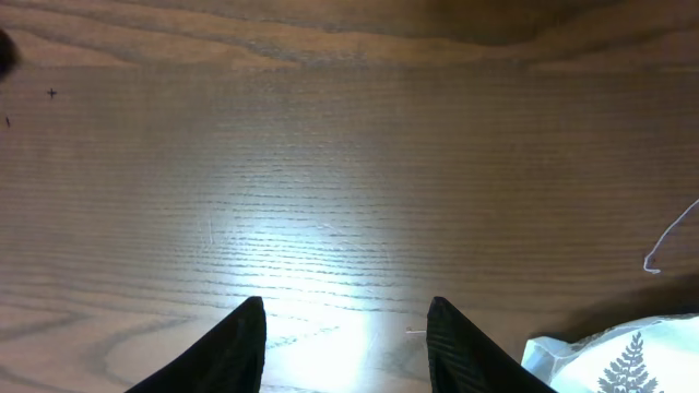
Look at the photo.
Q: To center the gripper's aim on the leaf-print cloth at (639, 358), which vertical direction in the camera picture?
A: down
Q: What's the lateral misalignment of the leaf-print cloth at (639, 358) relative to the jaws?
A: 19.5 cm to the right
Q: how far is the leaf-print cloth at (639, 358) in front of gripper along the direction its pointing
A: 9.8 cm
